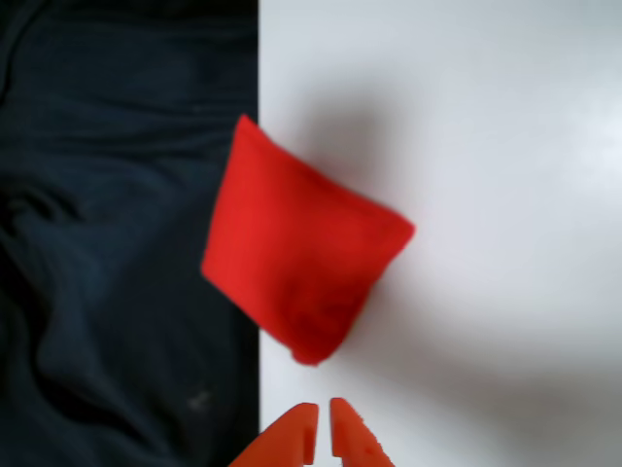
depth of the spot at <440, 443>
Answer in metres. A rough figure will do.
0.20

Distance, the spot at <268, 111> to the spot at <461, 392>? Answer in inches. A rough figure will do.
7

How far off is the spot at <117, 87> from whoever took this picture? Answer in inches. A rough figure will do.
10

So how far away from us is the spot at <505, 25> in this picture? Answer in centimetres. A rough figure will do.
13

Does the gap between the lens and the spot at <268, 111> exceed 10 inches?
no

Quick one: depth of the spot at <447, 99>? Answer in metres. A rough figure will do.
0.15

